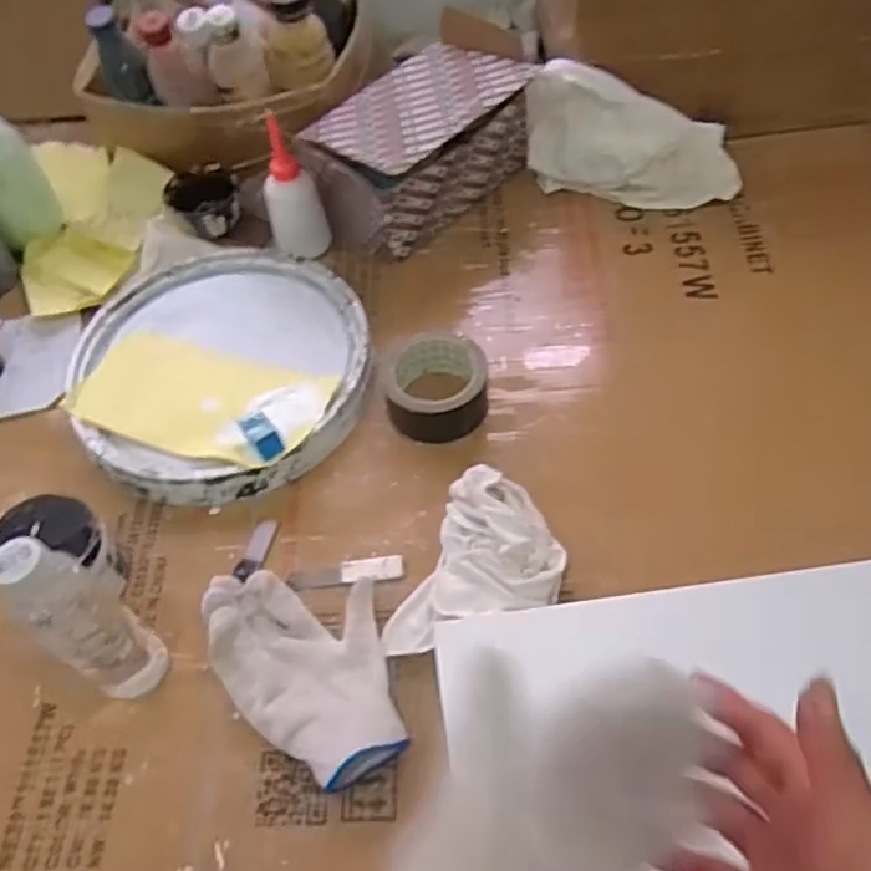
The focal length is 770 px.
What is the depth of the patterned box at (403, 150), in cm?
87.9
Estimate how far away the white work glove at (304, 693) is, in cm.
58.4
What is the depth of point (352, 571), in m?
0.649
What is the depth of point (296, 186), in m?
0.804
